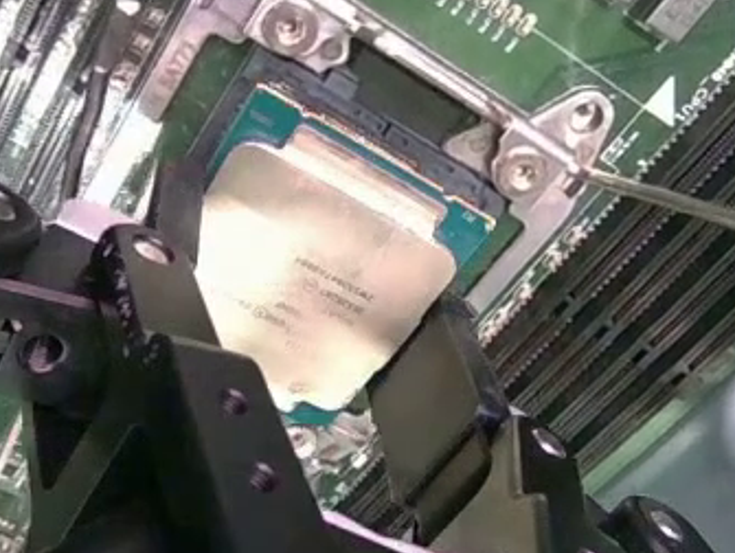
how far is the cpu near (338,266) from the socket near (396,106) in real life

2.9 centimeters.

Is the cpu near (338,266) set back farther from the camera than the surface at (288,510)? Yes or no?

Yes.

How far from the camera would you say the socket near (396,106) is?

14.9 centimeters.

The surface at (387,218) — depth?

14.0 centimeters.

